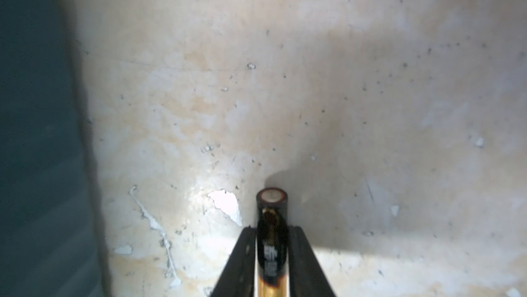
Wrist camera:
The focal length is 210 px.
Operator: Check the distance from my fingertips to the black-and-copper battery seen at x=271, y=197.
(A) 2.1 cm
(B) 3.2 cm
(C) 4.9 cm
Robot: (A) 2.1 cm
